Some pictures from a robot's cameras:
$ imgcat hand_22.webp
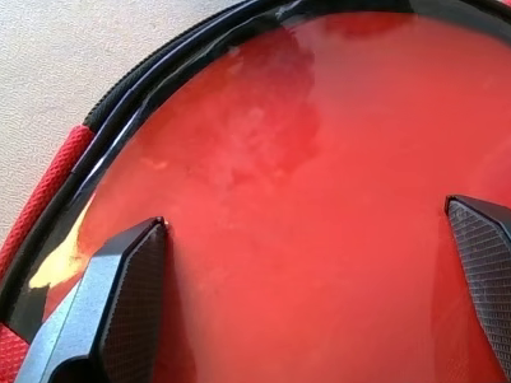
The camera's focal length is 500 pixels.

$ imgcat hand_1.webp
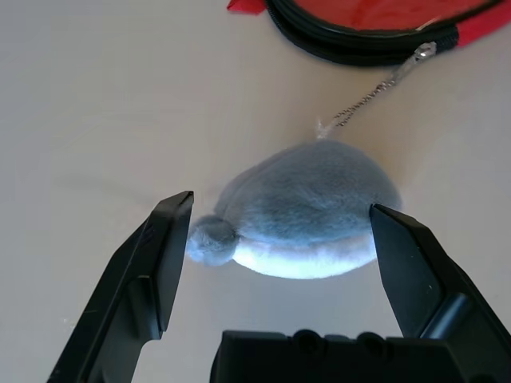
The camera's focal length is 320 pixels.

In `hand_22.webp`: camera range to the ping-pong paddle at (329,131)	14.4 centimetres.
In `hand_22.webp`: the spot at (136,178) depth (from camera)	14.0 centimetres.
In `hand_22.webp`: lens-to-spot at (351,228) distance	13.5 centimetres.
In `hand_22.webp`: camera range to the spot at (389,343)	12.3 centimetres.
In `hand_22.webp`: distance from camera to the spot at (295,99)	14.7 centimetres.
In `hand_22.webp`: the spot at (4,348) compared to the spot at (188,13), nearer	The spot at (4,348).
